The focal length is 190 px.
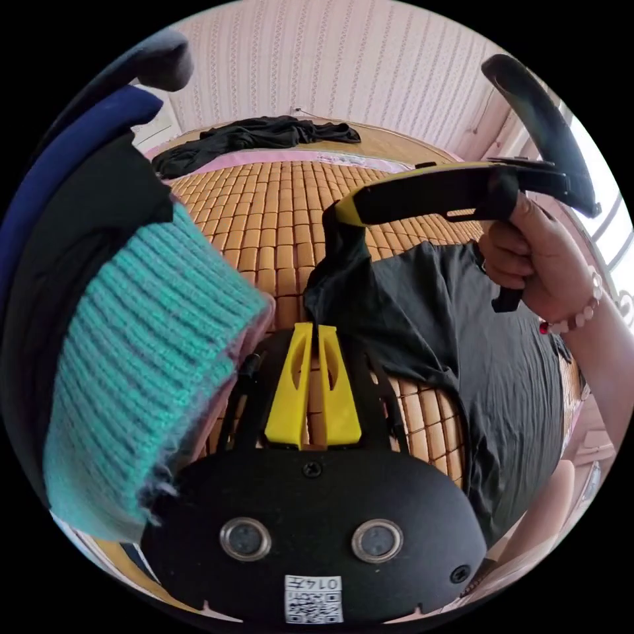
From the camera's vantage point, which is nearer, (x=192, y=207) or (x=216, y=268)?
(x=216, y=268)

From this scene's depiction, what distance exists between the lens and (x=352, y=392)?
7.6cm

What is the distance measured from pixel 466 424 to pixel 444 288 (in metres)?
0.179

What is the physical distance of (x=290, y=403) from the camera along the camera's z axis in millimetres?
72

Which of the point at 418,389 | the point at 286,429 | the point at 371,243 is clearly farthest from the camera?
the point at 371,243

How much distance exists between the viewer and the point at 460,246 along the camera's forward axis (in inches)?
10.81

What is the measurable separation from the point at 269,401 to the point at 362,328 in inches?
5.32

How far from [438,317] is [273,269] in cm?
21.2

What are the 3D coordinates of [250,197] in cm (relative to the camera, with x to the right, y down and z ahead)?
(-12.1, -21.9, 26.4)

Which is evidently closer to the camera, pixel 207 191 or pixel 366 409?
pixel 366 409

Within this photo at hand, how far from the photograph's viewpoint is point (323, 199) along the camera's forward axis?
0.916 ft

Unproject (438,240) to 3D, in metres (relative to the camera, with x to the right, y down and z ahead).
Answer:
(0.218, -0.154, 0.281)

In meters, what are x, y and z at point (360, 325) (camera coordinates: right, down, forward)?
(0.041, 0.002, 0.188)

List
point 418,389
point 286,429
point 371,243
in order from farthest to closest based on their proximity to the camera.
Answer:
point 371,243
point 418,389
point 286,429

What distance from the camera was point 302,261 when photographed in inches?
8.55

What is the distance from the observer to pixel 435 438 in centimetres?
16.3

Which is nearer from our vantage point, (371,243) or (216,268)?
(216,268)

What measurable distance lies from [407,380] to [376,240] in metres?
0.198

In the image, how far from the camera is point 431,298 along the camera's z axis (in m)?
0.213

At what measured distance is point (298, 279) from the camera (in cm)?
20.7

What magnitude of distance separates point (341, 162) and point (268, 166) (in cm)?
19.2

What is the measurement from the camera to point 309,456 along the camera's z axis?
0.049m

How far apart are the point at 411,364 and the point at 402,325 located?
0.044m
